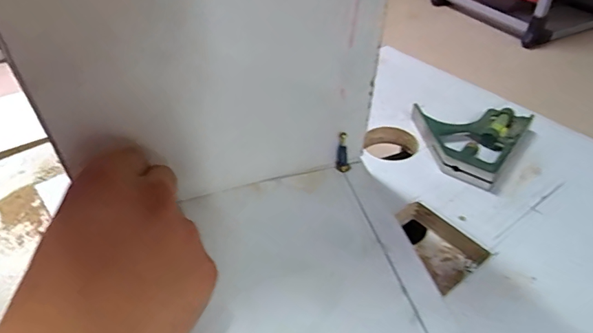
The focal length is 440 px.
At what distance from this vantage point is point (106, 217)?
0.641ft

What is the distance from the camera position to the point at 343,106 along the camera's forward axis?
299 millimetres

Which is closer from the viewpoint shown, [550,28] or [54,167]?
[54,167]

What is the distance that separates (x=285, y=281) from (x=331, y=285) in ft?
0.09

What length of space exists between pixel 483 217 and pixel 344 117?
0.13 meters

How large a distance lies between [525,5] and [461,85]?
0.81 m

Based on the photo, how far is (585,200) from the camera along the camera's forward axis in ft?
1.07

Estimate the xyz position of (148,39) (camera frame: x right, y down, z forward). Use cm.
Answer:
(-8.0, -6.8, 23.5)

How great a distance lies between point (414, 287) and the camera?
0.829ft

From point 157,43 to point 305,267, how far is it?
6.12 inches

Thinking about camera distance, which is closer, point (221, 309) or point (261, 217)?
point (221, 309)

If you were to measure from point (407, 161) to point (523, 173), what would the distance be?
9.2 centimetres

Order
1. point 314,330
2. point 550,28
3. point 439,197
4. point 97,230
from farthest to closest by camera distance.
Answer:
point 550,28 > point 439,197 > point 314,330 > point 97,230

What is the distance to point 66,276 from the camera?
18.5cm

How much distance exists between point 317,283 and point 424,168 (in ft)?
0.50

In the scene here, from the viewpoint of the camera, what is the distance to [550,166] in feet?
1.17

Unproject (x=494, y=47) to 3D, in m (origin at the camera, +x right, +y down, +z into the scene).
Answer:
(0.535, -0.321, 1.181)

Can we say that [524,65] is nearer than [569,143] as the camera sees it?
No

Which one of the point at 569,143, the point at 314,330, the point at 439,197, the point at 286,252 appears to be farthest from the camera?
the point at 569,143

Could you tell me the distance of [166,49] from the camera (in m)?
0.24

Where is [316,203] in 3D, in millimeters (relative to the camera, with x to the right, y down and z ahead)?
(14, 26, 308)

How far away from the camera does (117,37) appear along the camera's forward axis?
0.23 m

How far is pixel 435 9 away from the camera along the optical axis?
130.1 centimetres
